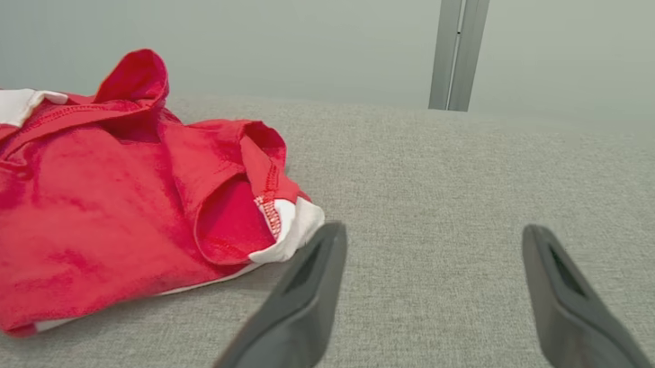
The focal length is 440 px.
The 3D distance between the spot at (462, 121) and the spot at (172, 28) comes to 52.8 centimetres.
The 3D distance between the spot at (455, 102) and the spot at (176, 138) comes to 55.6 centimetres.
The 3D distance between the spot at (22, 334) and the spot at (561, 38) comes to 76.6 centimetres.
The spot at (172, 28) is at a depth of 75.9 centimetres.
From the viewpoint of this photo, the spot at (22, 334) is 21.1 centimetres away.
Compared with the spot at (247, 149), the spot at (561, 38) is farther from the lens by 39.5 centimetres.
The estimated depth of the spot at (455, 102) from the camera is 76.1 centimetres.
